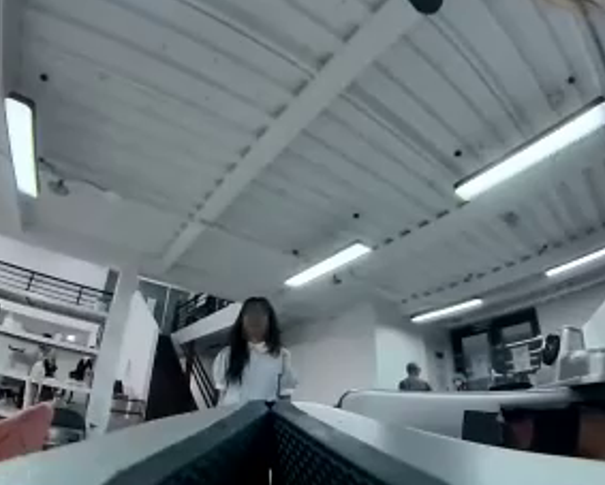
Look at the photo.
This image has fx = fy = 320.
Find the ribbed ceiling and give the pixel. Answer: [223, 20]
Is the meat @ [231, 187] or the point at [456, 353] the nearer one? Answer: The camera can't see the meat from here.
